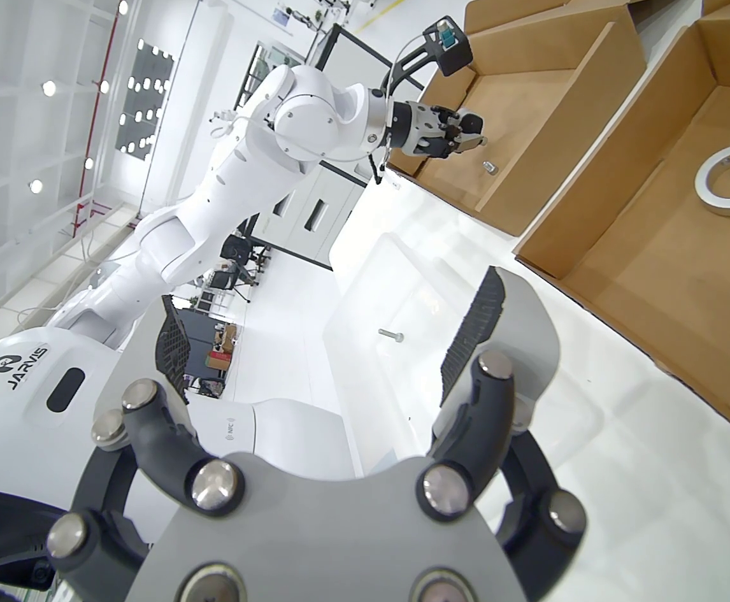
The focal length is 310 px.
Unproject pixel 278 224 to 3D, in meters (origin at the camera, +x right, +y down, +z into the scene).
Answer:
(-0.351, -0.293, 1.148)

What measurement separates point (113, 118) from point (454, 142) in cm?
666.9

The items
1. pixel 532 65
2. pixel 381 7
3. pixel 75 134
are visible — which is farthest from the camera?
pixel 75 134

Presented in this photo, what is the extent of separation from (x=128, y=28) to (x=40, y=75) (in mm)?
1640

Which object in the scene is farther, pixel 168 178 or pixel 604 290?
pixel 168 178

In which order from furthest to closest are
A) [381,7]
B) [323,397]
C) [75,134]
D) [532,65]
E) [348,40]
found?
[75,134]
[381,7]
[323,397]
[348,40]
[532,65]

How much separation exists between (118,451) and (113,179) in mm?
7038

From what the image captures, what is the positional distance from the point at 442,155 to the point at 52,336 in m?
0.596

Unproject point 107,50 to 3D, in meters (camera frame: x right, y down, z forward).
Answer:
(-4.027, -3.934, 3.929)

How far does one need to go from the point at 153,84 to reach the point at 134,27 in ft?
2.748

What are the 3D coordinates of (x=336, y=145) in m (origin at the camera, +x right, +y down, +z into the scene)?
(-0.038, -0.185, 0.352)

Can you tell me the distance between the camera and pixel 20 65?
276.3 centimetres

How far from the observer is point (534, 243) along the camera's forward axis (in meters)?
0.271

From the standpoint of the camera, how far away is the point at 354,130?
0.350 metres

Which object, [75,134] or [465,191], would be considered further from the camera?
[75,134]

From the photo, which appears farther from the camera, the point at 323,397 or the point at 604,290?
the point at 323,397

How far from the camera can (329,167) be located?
3.563 feet

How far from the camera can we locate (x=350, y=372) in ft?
1.419

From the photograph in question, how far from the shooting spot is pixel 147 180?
5.105m

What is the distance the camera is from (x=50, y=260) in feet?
14.925

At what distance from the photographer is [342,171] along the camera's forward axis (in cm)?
110.5

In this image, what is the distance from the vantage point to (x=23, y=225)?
3874 millimetres

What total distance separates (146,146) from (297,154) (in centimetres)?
643.1
